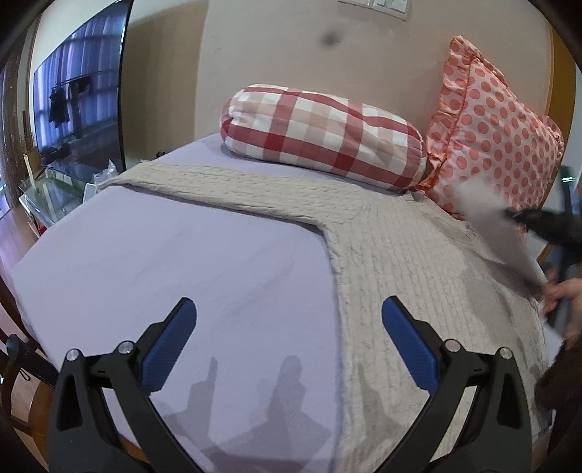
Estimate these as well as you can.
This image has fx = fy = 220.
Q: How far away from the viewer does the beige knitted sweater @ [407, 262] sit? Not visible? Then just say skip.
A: 25.9 centimeters
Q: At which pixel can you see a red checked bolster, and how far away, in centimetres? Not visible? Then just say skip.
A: [323, 142], 37.4 centimeters
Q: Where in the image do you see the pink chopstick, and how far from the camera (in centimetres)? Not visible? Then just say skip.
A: skip
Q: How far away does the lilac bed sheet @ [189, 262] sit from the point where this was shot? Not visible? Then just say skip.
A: 20.9 centimeters
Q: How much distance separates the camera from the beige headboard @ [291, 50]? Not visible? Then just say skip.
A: 39.9 centimeters
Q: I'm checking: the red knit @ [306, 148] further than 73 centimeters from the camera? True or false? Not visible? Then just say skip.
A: skip
